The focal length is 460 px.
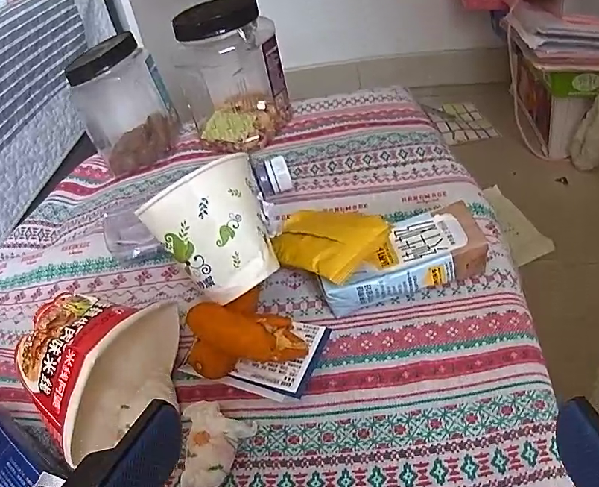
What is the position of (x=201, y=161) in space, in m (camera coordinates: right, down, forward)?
(-0.114, -0.094, 0.517)

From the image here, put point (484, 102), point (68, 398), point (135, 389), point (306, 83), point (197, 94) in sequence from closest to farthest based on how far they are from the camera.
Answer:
point (68, 398) → point (135, 389) → point (197, 94) → point (484, 102) → point (306, 83)

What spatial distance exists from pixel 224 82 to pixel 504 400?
39.7 centimetres

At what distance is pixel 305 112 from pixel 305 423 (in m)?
0.392

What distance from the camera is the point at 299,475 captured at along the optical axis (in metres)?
0.244

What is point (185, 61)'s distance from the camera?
450 mm

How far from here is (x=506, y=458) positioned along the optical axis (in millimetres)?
218

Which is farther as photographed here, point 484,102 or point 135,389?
point 484,102

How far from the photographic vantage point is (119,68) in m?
0.461

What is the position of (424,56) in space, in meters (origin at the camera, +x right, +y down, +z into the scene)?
(0.300, -0.479, 1.066)

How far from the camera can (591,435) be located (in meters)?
0.077

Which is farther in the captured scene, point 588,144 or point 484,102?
point 484,102

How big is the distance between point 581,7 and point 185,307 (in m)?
0.745

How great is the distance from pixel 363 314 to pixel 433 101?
878 mm

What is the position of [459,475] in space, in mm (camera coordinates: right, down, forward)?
(85, 129, 220)

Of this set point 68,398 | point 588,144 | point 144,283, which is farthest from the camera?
point 588,144

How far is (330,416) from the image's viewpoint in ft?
0.884

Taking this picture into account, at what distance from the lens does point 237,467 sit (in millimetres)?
256

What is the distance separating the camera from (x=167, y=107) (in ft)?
1.802

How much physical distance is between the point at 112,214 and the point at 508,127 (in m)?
0.826

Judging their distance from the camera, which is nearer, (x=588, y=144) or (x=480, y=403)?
(x=480, y=403)

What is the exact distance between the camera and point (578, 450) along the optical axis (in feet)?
0.267

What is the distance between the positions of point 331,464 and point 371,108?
412mm
